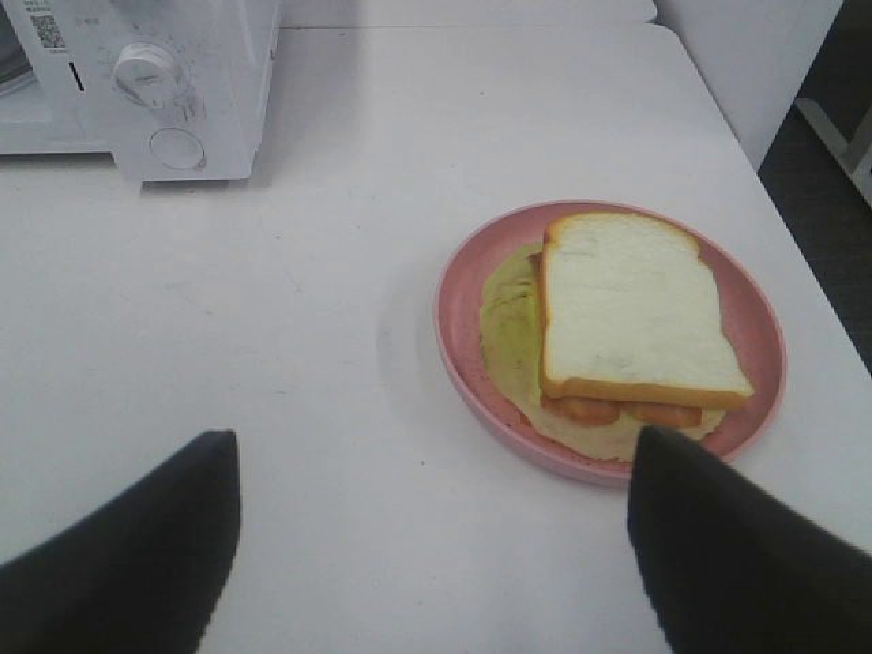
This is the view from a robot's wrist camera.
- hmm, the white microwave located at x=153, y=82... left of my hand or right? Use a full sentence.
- For alignment with the white microwave, the direction of travel is left.
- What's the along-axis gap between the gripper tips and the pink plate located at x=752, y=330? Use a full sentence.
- Only counting the approach direction, the pink plate is forward of the fingertip plane by 11.3 inches.
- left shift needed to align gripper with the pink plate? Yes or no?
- No
